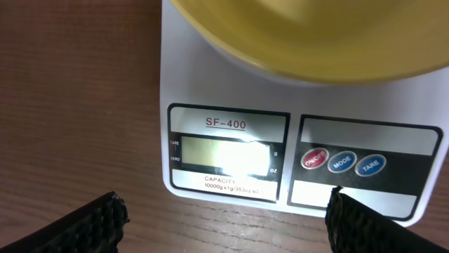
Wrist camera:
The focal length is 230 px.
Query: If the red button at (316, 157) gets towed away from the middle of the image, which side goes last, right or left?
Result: Left.
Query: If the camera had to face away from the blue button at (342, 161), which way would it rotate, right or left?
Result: Left.
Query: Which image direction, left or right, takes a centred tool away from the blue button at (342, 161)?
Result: Left.
